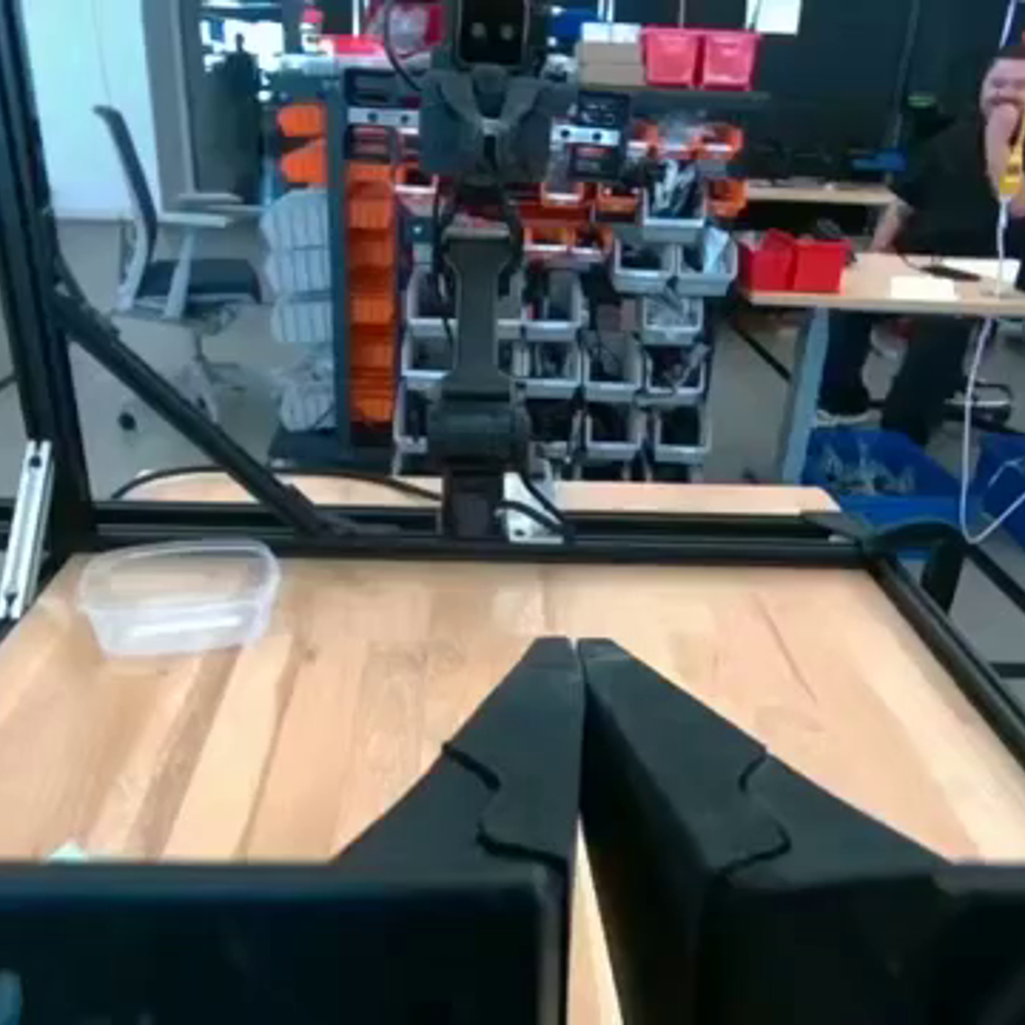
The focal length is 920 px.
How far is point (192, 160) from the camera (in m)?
4.147
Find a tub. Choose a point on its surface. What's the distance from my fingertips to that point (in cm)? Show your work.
Where the fingertips would meet: at (569, 672), depth ≈ 10.9 cm
Tub: at (180, 596), depth ≈ 74.3 cm
Forward = object depth - fingertip depth = 74.3 - 10.9 = 63.4 cm
Right of the fingertips ≈ -25.3 cm
Down from the fingertips ≈ 4.7 cm
Straight-line distance = sqrt(forward^2 + right^2 + down^2) = sqrt(63.4^2 + (-25.3)^2 + 4.7^2) = 68.4 cm
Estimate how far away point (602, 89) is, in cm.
201.5
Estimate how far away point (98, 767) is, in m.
0.570
